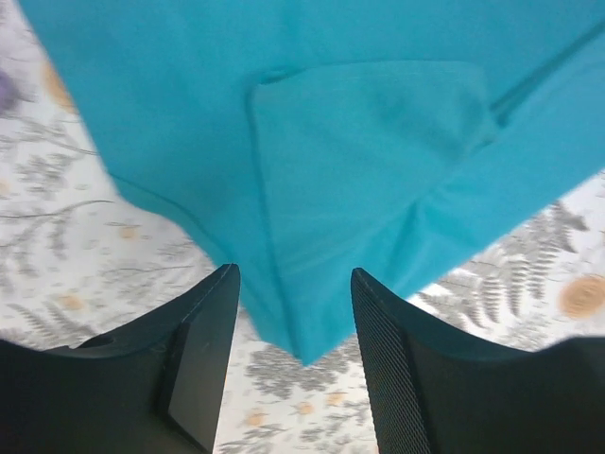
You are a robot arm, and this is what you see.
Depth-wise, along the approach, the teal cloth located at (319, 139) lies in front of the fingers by 12 centimeters.
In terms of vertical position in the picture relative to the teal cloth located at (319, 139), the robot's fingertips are further down.
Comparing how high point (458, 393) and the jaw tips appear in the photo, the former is lower.
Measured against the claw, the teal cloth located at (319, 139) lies right.
